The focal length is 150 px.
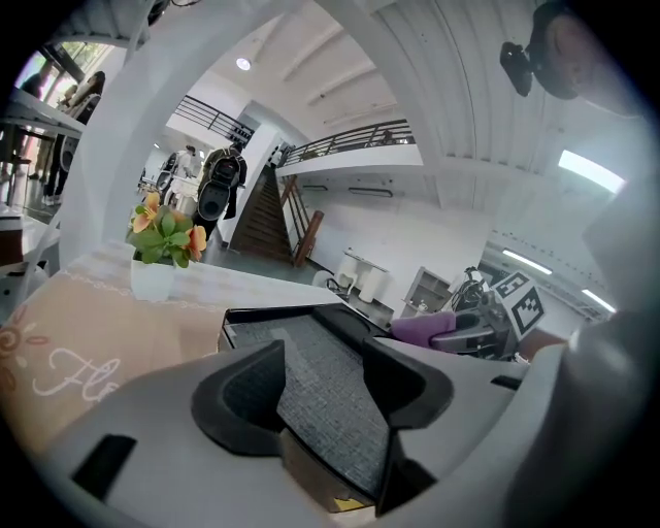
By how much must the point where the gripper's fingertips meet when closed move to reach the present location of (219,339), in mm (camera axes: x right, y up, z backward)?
(-121, -27, -29)

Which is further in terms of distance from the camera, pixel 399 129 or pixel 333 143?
pixel 333 143

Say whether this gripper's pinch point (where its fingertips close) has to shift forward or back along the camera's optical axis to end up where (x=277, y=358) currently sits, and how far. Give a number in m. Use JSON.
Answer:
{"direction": "back", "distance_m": 0.025}

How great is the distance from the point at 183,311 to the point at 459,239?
3495 millimetres

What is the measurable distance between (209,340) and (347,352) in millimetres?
190

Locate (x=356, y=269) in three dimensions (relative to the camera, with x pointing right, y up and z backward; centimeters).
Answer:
(68.6, -11.5, -339.4)

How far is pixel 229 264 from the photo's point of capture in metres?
1.788

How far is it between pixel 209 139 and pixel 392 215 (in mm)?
5670

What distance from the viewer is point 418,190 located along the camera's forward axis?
2.783m

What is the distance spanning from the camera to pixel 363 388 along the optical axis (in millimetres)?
139

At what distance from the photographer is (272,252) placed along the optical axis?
9.738 ft

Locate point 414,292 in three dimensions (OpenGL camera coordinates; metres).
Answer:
(1.400, -0.441, -2.245)

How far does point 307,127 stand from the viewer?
14.967ft

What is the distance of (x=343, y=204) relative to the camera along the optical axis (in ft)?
13.327

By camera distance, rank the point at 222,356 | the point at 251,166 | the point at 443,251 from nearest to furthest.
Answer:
1. the point at 222,356
2. the point at 251,166
3. the point at 443,251

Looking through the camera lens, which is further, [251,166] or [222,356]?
[251,166]

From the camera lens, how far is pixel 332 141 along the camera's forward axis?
3458 millimetres

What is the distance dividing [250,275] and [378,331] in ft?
1.288

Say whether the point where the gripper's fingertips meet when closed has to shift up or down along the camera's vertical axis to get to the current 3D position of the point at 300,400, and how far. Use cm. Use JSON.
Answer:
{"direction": "down", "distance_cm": 5.5}

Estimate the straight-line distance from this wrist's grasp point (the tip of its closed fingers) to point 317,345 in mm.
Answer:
91

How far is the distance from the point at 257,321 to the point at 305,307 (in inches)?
3.42

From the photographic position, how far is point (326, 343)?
196 millimetres

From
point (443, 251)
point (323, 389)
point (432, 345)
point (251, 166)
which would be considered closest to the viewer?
point (323, 389)

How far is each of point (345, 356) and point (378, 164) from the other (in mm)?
2995

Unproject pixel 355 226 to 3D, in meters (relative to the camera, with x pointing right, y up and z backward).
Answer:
(0.744, 0.945, -3.753)

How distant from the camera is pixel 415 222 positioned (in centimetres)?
290.8
